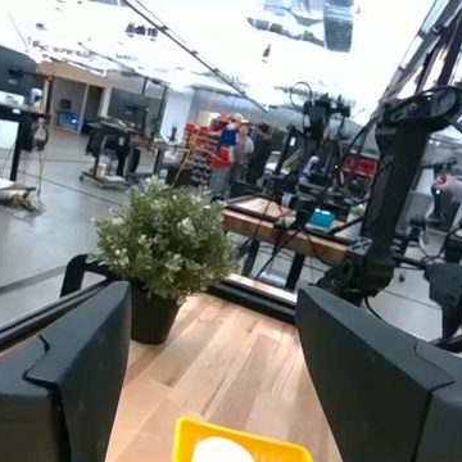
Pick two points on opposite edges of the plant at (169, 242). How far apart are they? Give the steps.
Physical size ≈ 14.8 cm
Edge pixels: (130, 200), (209, 286)
Size in the image = sqrt((209 - 130)^2 + (286 - 200)^2) = 117 px
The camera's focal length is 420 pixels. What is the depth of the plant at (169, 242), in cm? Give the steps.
Depth = focal length * physical size / size in the image = 420 * 14.8 / 117 = 53.1 cm
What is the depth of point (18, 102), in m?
3.644
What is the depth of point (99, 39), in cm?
497.9
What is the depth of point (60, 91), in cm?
511.5
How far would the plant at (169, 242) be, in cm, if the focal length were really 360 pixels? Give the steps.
Depth = focal length * physical size / size in the image = 360 * 14.8 / 117 = 45.5 cm
